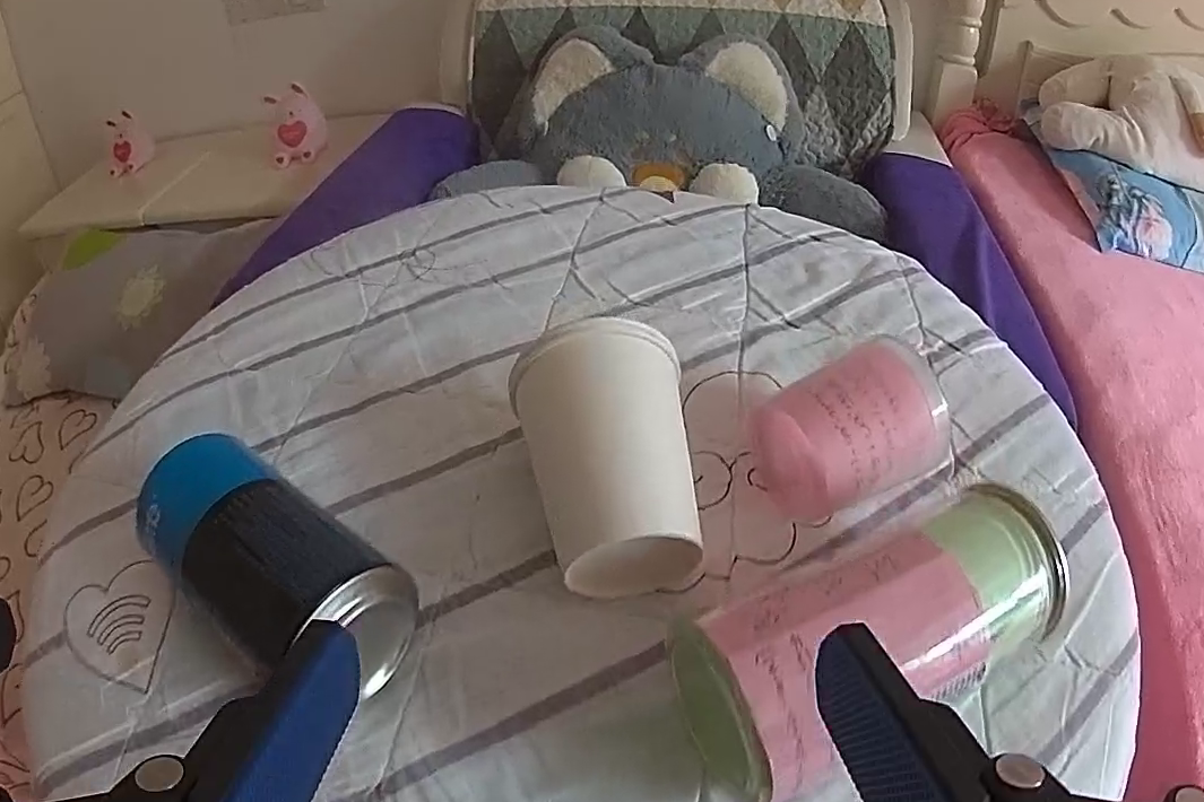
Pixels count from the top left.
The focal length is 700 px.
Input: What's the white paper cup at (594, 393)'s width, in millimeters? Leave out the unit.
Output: 58
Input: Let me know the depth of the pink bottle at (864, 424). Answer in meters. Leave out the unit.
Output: 0.258
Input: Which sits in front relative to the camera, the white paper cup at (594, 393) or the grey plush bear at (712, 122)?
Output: white paper cup
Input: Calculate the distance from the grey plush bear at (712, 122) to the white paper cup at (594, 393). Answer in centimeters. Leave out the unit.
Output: 75.4
